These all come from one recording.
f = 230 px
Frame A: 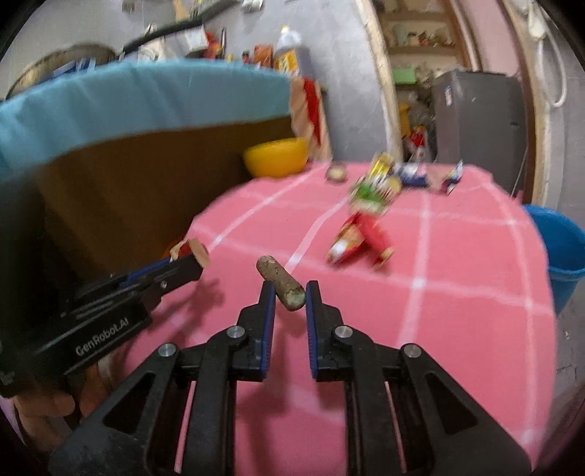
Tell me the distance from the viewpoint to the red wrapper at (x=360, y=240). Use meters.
0.168

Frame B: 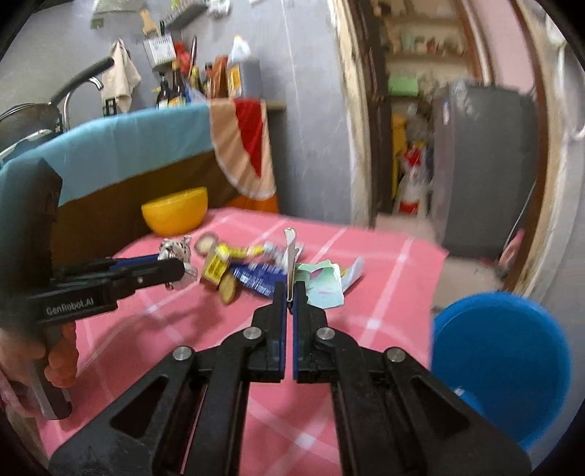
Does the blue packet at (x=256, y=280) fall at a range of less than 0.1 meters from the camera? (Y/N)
N

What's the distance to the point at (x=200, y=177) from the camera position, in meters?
0.485

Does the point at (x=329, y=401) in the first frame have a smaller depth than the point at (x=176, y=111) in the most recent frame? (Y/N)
Y

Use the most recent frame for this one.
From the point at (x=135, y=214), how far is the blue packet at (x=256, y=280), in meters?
0.318

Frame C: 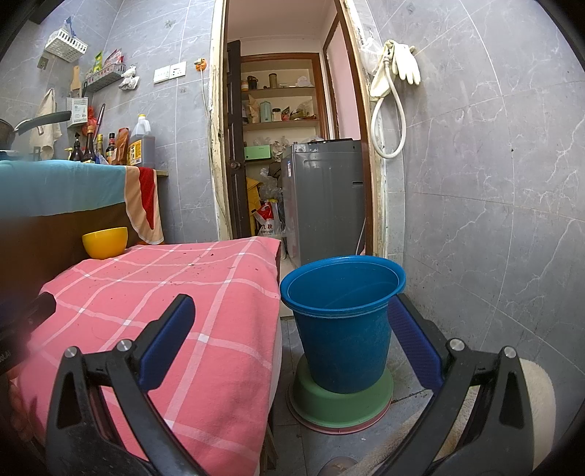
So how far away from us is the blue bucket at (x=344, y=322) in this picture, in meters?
0.344

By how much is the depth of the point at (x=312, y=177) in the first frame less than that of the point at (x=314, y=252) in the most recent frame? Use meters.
0.966

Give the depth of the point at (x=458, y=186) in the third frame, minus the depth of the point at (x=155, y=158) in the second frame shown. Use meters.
0.207

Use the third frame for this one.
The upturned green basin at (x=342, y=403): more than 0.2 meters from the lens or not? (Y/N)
Y

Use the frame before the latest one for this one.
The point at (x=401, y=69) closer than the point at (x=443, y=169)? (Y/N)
N

